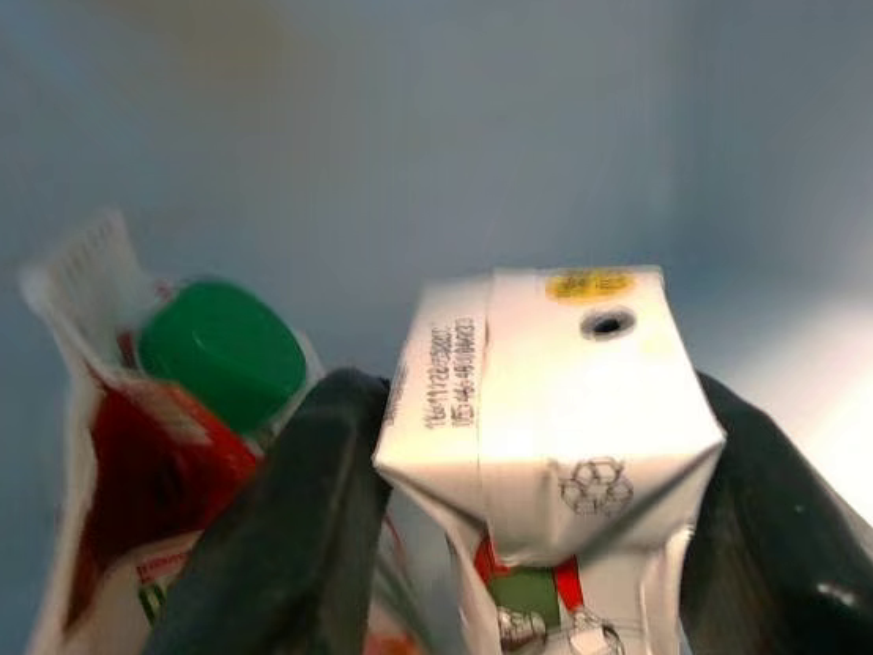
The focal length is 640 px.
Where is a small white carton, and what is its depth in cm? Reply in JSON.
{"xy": [553, 433], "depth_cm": 6.8}
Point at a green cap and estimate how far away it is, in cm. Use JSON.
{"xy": [213, 342], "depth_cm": 9.7}
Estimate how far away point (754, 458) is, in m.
0.066
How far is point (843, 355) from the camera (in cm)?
26.9
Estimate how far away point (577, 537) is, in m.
0.070
